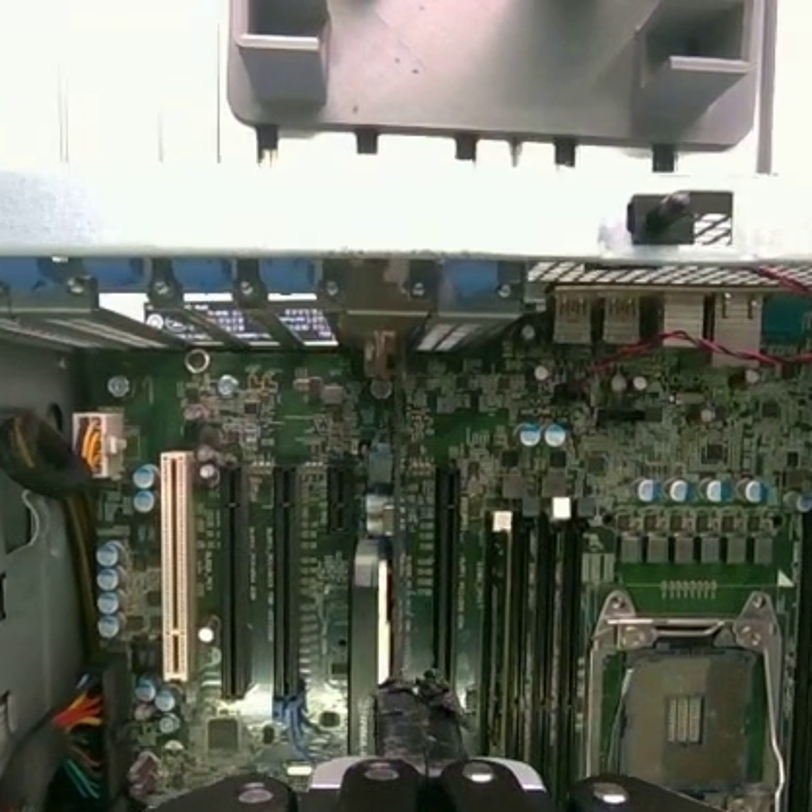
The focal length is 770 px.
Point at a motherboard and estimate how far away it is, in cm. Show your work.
Pixel: (548, 515)
Opposite edges: (98, 551), (803, 558)
Size in pixels = √((803 - 98)² + (558 - 551)²) = 705 px
Physical size ≈ 27.3 cm
Distance = focal length × physical size / size in pixels = 770 × 27.3 / 705 = 29.8 cm
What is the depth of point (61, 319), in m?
0.20
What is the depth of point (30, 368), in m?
0.26
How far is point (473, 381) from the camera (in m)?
0.29
